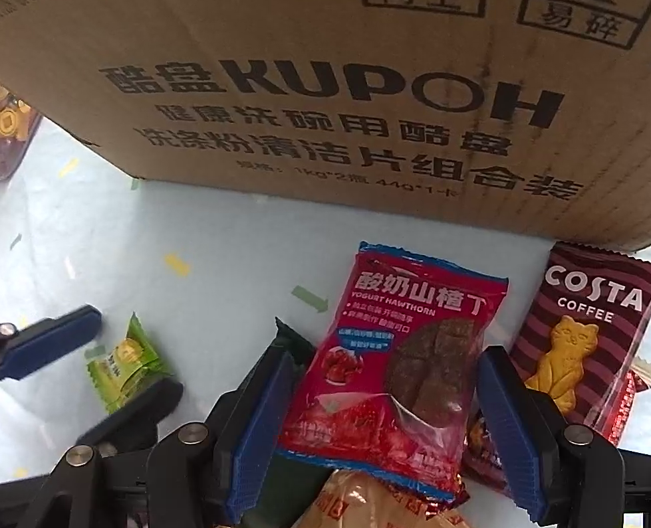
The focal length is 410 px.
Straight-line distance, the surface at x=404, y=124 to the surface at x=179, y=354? 131 mm
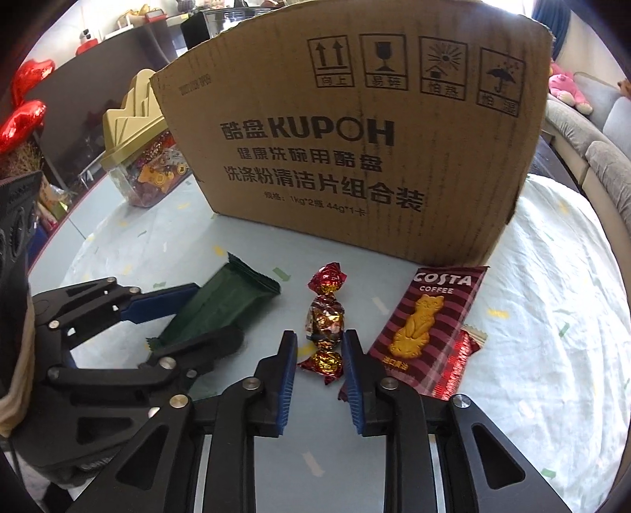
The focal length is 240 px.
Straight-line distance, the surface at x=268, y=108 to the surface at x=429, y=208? 94 mm
